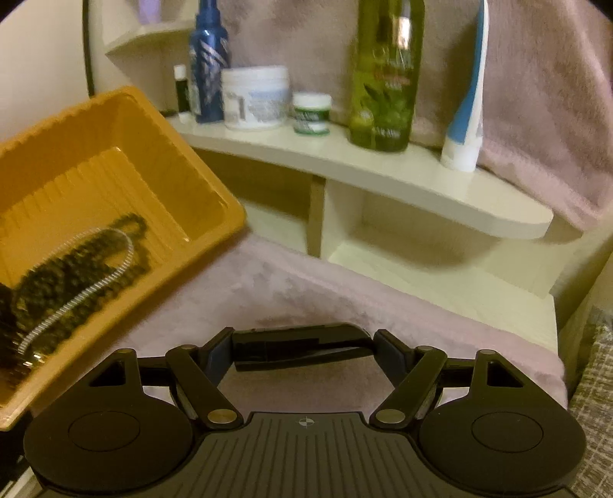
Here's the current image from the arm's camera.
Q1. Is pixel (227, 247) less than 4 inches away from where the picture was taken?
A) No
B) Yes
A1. A) No

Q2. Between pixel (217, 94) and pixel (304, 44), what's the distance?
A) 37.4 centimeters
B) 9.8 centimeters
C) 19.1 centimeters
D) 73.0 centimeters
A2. B) 9.8 centimeters

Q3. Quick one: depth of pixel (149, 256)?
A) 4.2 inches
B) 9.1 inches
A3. B) 9.1 inches

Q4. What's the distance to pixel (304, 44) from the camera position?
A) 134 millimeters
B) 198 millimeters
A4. B) 198 millimeters

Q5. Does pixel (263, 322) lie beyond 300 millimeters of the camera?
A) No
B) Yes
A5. A) No

